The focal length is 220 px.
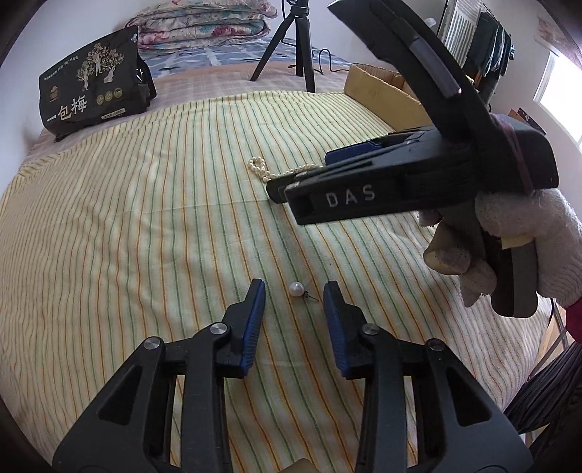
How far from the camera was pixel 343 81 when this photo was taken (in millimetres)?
417

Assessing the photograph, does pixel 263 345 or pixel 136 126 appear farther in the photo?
pixel 136 126

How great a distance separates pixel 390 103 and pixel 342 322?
0.311m

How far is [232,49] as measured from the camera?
2.245 ft

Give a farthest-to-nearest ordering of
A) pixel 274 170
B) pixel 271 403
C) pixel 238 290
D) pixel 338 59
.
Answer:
pixel 338 59, pixel 274 170, pixel 238 290, pixel 271 403

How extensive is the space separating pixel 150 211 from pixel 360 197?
15.0 cm

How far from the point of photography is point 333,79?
412 mm

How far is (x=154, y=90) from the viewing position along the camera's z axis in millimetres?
275

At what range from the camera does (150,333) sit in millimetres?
100

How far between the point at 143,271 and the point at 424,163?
160 millimetres

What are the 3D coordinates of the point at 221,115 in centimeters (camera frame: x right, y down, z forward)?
(-8.7, -14.0, 24.3)

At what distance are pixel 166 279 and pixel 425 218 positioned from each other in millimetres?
158

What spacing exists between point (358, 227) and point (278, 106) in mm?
209

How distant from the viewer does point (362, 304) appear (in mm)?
129

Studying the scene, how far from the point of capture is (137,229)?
0.448 ft

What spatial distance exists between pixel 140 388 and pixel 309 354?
0.296 ft

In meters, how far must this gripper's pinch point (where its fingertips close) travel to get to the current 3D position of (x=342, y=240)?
0.051

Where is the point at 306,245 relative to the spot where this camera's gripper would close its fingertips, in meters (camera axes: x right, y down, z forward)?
(0.010, -0.024, 0.019)

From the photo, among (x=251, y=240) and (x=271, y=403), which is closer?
(x=271, y=403)

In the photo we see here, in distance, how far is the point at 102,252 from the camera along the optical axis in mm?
120

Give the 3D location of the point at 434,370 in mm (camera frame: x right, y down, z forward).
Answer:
(42, 42, 46)

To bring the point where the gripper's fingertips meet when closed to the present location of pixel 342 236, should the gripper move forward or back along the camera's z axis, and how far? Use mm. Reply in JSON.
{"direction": "forward", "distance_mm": 27}

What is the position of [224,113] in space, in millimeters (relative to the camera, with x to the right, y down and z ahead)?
(-85, -146, 247)

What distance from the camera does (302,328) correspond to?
0.117m

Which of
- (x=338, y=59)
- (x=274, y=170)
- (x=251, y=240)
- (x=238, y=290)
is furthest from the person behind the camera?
(x=338, y=59)

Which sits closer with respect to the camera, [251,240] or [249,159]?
[251,240]

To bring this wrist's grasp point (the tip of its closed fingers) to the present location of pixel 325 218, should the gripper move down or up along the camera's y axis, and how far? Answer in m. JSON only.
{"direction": "up", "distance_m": 0.039}
